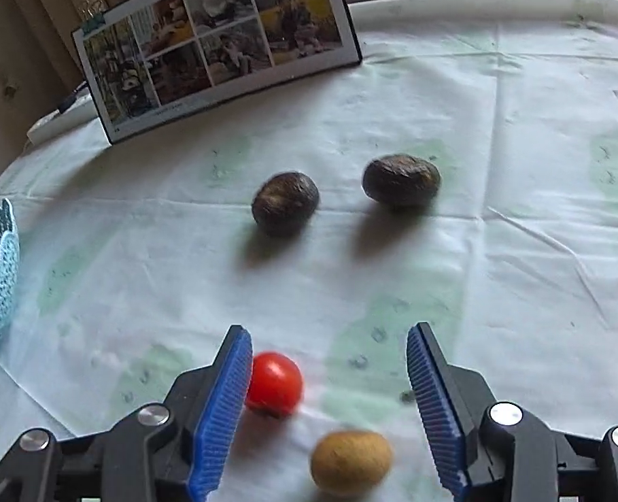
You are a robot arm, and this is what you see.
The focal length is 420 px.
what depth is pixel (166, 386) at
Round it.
19 centimetres
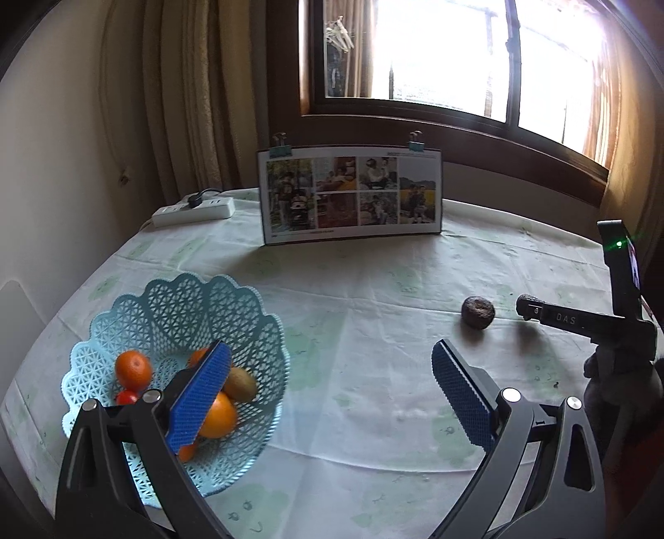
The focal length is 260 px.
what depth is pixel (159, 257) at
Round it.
36 centimetres
